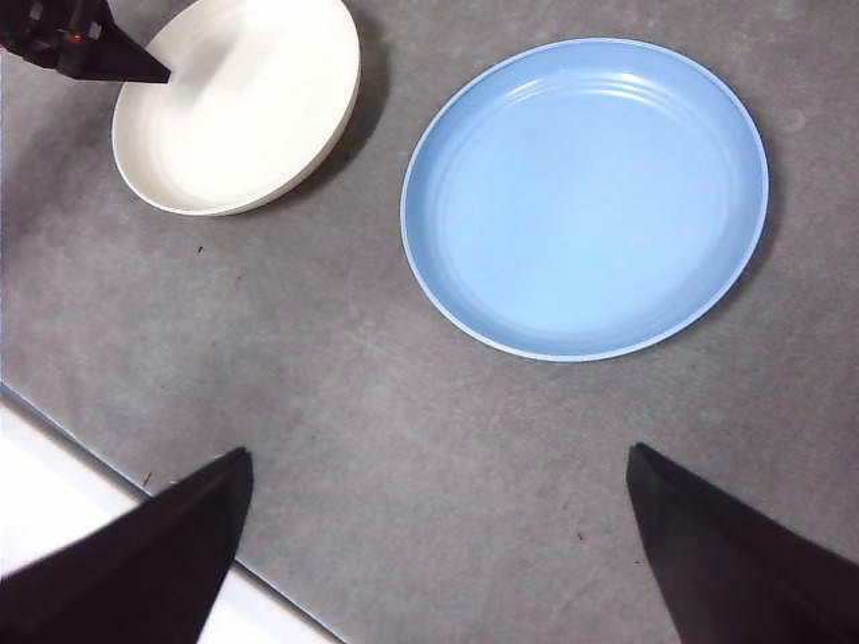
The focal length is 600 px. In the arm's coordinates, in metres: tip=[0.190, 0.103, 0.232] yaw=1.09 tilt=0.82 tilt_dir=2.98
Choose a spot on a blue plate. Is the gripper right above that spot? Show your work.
Blue plate: pixel (584, 195)
Spot straight below the gripper: (569, 531)
Error right in the picture: about 0.024 m
Error up in the picture: about 0.187 m
Picture right, in the arm's axes = (cos(yaw), sin(yaw)) = (cos(1.09), sin(1.09)) = (0.462, 0.887)
Picture up, in the arm's axes = (-sin(yaw), cos(yaw)) = (-0.887, 0.462)
Move = error right * picture right + error up * picture up = 0.024 * (0.462, 0.887) + 0.187 * (-0.887, 0.462) = (-0.155, 0.108) m
Goal = tip + move = (0.190, 0.103) + (-0.155, 0.108) = (0.035, 0.211) m
Length of the move = sqrt((-0.155)^2 + 0.108^2) = 0.189 m
Lined up (within 0.02 m)? 0.189 >= 0.02, so no
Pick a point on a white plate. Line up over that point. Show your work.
White plate: pixel (242, 108)
Spot straight below the gripper: (569, 531)
Error right in the picture: about -0.214 m
Error up in the picture: about 0.296 m
Picture right, in the arm's axes = (cos(yaw), sin(yaw)) = (cos(1.09), sin(1.09)) = (0.462, 0.887)
Picture up, in the arm's axes = (-sin(yaw), cos(yaw)) = (-0.887, 0.462)
Move = error right * picture right + error up * picture up = -0.214 * (0.462, 0.887) + 0.296 * (-0.887, 0.462) = (-0.361, -0.053) m
Goal = tip + move = (0.190, 0.103) + (-0.361, -0.053) = (-0.171, 0.050) m
Length of the move = sqrt((-0.361)^2 + (-0.053)^2) = 0.365 m
Lined up to begin with (within 0.02 m)? 0.365 >= 0.02, so no
